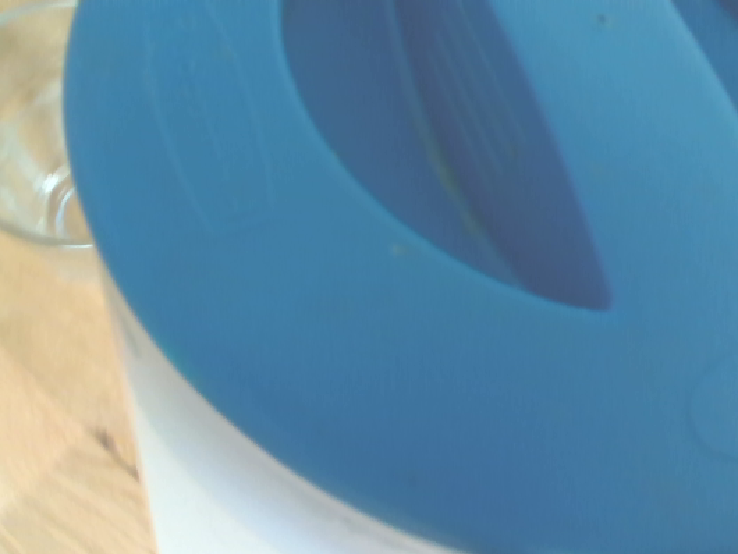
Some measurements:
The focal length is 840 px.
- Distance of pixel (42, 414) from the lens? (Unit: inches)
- 14.9 inches
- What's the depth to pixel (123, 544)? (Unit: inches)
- 14.6 inches
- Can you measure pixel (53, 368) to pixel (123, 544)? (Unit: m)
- 0.083 metres
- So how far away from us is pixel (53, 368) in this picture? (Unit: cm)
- 38.1 centimetres
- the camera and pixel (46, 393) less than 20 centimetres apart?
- No
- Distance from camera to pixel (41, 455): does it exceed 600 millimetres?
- No
